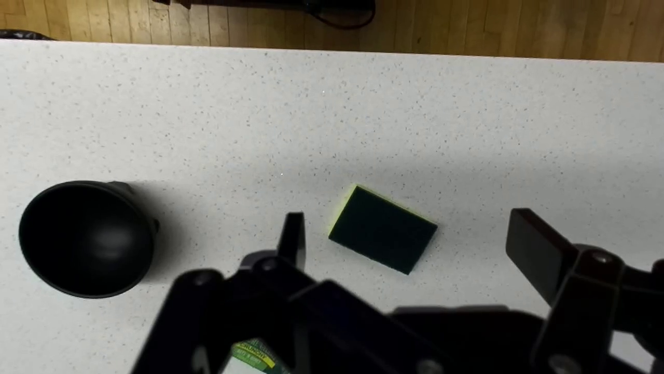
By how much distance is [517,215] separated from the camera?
0.491ft

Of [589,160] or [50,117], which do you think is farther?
[589,160]

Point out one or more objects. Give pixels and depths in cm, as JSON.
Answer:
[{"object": "packet", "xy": [254, 355], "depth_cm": 45.9}, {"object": "bowl", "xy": [88, 238], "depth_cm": 41.6}]

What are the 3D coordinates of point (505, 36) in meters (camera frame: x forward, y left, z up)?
(1.270, -0.568, 0.491)

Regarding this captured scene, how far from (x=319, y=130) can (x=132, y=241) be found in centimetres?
24.2

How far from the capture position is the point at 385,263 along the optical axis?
0.452m

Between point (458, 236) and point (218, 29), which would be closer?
point (458, 236)

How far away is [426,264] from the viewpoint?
0.473 meters

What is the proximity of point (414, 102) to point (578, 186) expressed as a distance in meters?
0.233

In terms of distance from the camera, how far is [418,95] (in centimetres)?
41.6

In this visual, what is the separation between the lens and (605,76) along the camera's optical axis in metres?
0.427

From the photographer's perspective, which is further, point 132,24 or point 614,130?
point 132,24

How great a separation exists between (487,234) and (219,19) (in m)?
1.083

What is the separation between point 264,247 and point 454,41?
1.091 meters

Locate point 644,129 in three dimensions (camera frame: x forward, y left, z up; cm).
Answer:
(44.8, -36.5, 6.3)

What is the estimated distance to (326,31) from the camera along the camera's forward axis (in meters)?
1.226

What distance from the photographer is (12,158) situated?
1.302 feet

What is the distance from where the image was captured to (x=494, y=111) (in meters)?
0.428
